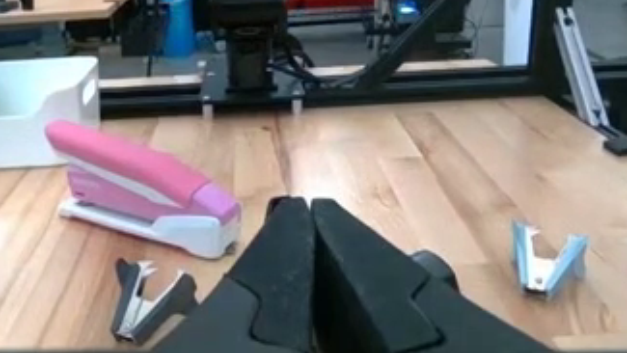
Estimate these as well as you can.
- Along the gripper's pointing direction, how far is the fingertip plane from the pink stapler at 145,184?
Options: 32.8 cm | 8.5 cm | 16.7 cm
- 32.8 cm
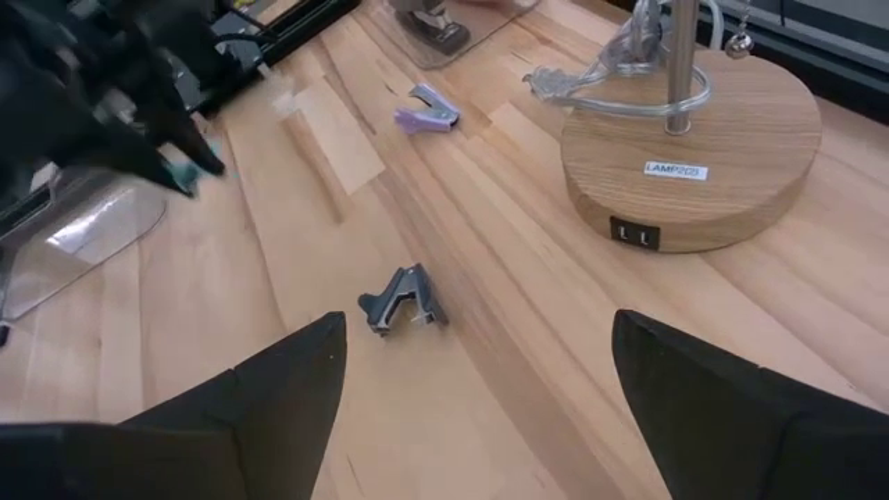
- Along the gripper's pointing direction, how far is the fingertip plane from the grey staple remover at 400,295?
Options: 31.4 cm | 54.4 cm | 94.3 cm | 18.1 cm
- 18.1 cm
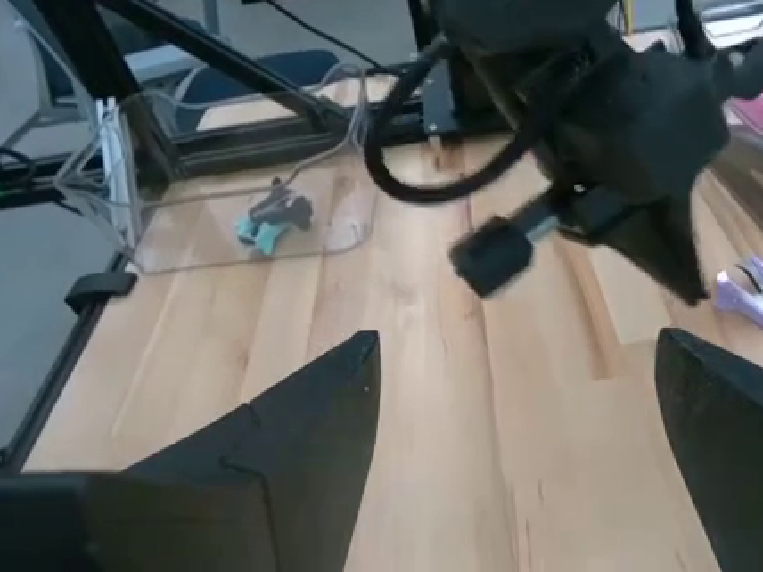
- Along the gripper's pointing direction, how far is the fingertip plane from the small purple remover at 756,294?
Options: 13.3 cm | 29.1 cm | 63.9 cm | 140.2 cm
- 29.1 cm
